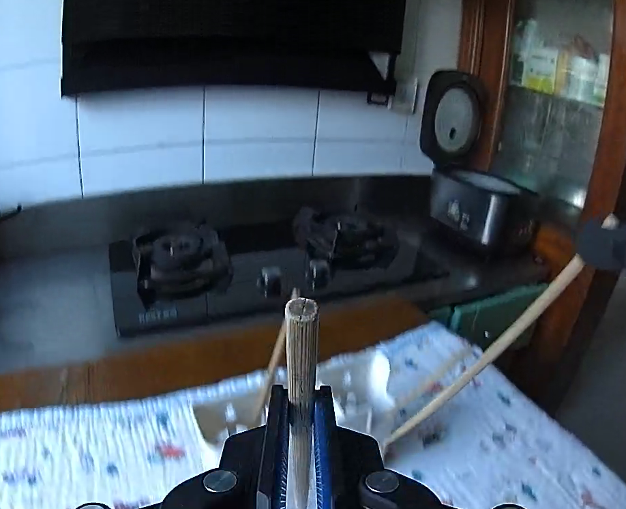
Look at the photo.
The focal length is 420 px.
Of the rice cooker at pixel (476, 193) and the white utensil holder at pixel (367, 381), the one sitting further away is the rice cooker.
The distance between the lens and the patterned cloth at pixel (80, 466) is 38.7 centimeters.
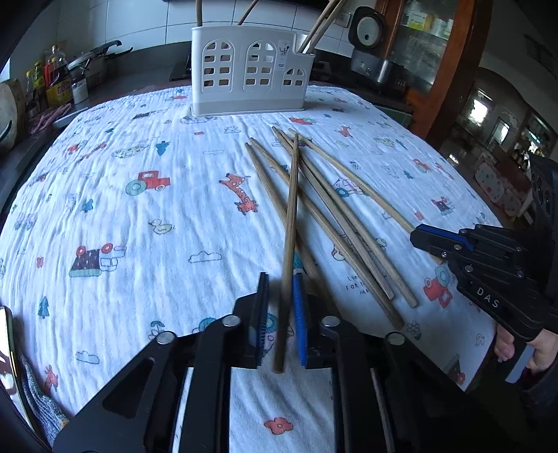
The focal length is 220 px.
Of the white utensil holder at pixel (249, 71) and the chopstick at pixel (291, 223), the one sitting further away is the white utensil holder.
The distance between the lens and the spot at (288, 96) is 30.7 centimeters.
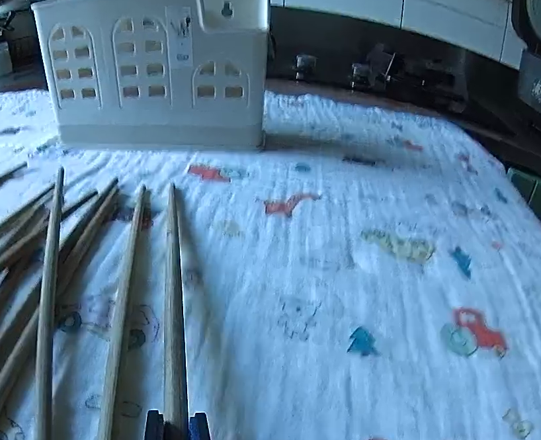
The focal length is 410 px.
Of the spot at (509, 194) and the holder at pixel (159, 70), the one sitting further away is the spot at (509, 194).
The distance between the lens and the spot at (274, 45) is 85.0 centimeters.
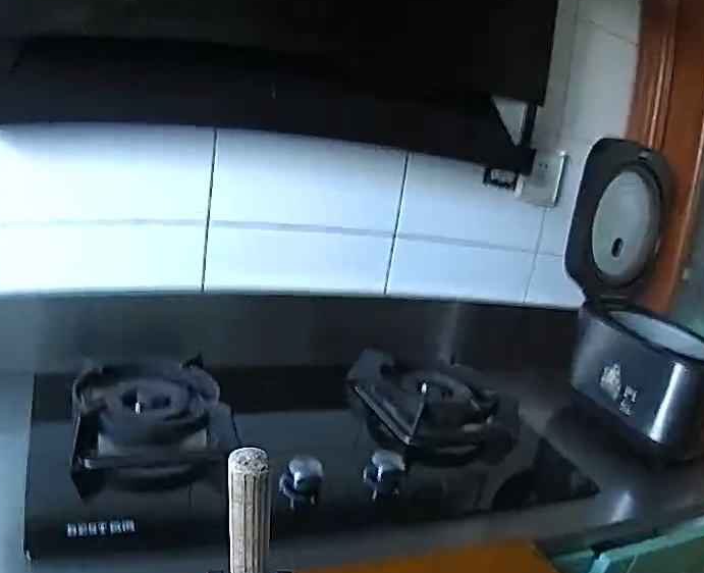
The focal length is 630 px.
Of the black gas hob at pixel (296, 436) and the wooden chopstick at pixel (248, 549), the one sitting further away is the black gas hob.
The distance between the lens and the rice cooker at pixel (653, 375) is 91.5 centimeters.
